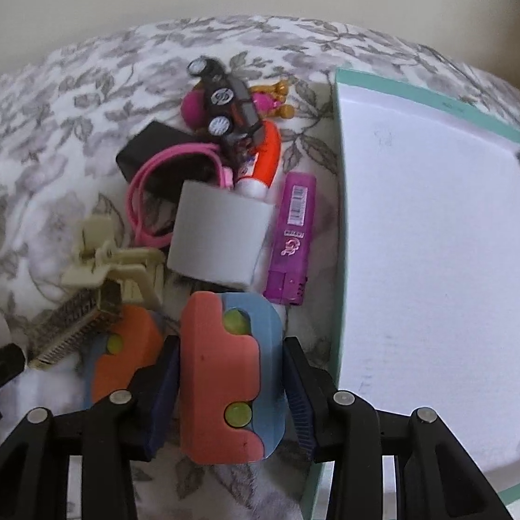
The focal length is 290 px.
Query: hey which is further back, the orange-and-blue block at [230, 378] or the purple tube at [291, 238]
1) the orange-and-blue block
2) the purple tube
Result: 2)
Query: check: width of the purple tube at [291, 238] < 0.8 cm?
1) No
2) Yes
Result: 1)
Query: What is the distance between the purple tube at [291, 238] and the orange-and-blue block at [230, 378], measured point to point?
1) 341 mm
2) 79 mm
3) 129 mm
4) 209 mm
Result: 2)
